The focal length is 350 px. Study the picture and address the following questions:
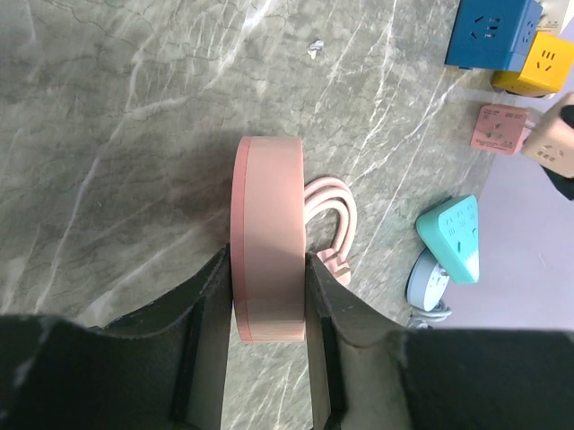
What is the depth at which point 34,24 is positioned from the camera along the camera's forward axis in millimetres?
116

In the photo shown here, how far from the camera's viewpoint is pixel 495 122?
48.6 cm

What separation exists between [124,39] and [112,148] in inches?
1.70

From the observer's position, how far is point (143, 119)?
15.3 cm

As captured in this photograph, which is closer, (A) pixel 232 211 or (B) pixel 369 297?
(A) pixel 232 211

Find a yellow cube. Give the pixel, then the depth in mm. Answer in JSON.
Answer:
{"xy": [548, 62], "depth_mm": 435}

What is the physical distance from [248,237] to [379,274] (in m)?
0.337

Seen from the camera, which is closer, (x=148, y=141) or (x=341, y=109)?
(x=148, y=141)

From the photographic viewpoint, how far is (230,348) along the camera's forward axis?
10.31 inches

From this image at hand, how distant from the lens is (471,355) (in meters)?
0.032

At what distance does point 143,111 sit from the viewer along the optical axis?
0.152m

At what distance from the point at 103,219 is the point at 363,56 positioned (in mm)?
205

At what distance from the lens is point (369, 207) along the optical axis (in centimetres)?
34.6

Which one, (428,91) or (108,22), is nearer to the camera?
(108,22)

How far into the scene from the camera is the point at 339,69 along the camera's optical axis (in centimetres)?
23.8

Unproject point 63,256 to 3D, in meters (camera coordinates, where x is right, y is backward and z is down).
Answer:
(-0.095, -0.149, 0.017)

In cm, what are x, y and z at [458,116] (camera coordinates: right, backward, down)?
(21.8, -43.9, -12.8)

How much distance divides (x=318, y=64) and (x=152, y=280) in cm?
16.4

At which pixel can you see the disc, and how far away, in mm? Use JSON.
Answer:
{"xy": [269, 223], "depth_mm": 131}
